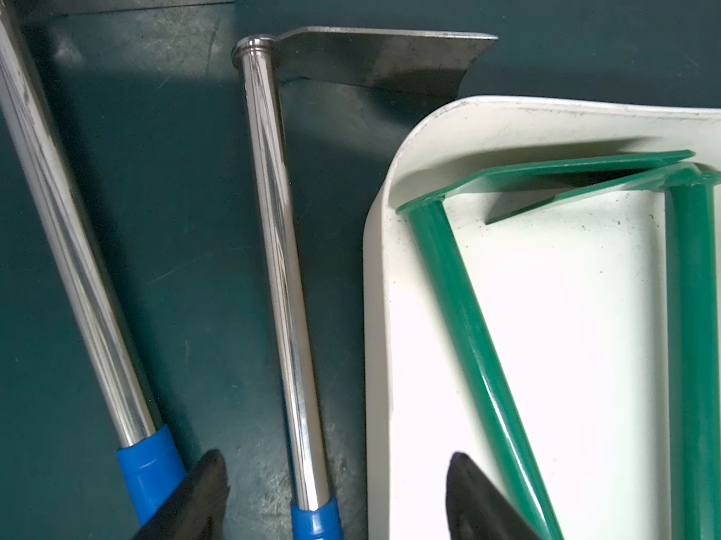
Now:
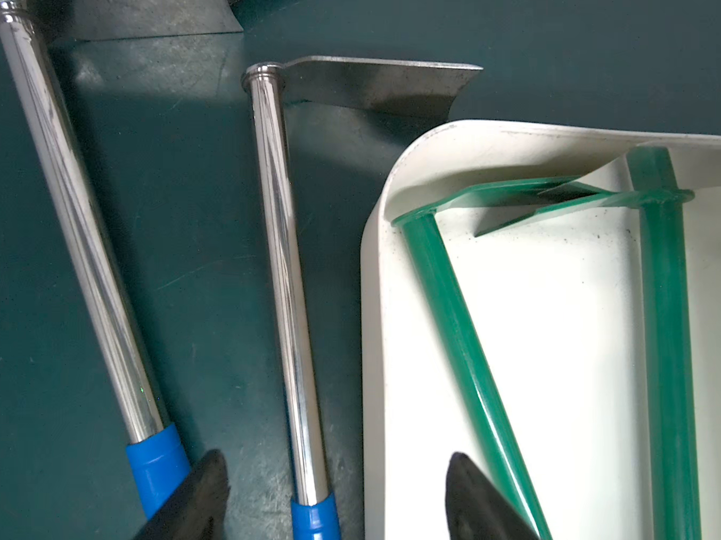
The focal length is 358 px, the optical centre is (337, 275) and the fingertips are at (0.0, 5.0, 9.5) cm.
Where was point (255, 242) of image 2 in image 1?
[250, 232]
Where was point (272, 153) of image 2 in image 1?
[267, 136]
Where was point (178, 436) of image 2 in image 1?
[171, 438]
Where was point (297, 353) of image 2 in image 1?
[295, 349]
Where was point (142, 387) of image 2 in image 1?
[132, 388]
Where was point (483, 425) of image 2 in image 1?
[494, 425]
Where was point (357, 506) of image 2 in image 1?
[360, 508]
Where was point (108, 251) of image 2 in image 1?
[92, 244]
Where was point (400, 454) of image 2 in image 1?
[404, 454]
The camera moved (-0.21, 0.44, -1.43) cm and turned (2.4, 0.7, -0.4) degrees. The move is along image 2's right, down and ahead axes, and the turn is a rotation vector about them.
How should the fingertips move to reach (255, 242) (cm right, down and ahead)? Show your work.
In image 1: (250, 232)
Lens distortion: small
Without the rotation = (250, 232) rotated by (-2.4, -0.7, 0.4) degrees = (246, 246)
Shift in x = 246 - 255 = -9 px, too small to triangulate
Depth ≈ 22.9 cm
Right of the camera = (x - centre x) · depth / focal length = (255 - 337) · 22.9 / 358 = -5.2 cm
Down from the camera = (y - centre y) · depth / focal length = (242 - 275) · 22.9 / 358 = -2.1 cm
From the fingertips = (right, down, depth) - fingertips = (-5.2, -2.1, 22.9) - (0.0, 5.0, 9.5) = (-5.2, -7.1, 13.4) cm
If I closed now, would that point be between the fingertips? no
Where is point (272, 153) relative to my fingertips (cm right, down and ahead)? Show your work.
In image 1: (267, 136)
Lens distortion: small
Without the rotation = (267, 136) rotated by (-2.4, -0.7, 0.4) degrees = (264, 152)
Shift in x = 264 - 272 = -8 px, too small to triangulate
Depth ≈ 21.1 cm
Right of the camera ≈ -3.8 cm
Down from the camera ≈ -6.8 cm
From the fingertips = (right, down, depth) - fingertips = (-3.8, -6.8, 21.1) - (0.0, 5.0, 9.5) = (-3.8, -11.8, 11.6) cm
If I closed now, would that point be between the fingertips? no
